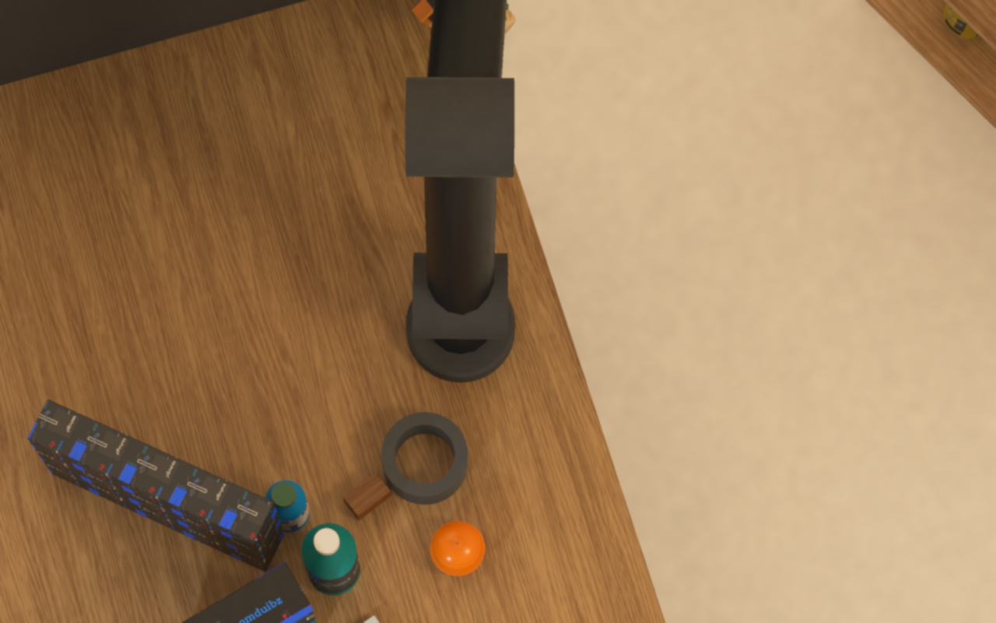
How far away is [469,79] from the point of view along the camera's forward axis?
2.739 m

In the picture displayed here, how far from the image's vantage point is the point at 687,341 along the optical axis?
4.165 m

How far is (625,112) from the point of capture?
4278mm

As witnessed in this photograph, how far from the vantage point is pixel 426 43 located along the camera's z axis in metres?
3.414

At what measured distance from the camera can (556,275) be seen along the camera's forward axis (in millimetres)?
4195

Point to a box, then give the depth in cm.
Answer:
[157,485], 304.0 cm

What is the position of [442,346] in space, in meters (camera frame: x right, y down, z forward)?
(-0.071, 0.045, 3.251)

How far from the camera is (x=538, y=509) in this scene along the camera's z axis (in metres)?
3.234

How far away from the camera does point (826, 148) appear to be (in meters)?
4.265

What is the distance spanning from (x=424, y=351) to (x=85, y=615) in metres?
0.539

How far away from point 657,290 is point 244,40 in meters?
1.036

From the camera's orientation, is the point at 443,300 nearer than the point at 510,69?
Yes

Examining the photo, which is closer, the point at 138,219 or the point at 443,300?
the point at 443,300

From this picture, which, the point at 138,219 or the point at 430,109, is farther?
the point at 138,219

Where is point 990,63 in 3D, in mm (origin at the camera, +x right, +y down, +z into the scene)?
(829, -417, 4297)

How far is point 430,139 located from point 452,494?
26.39 inches

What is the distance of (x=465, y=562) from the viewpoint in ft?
10.362

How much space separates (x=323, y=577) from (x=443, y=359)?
34.1 cm
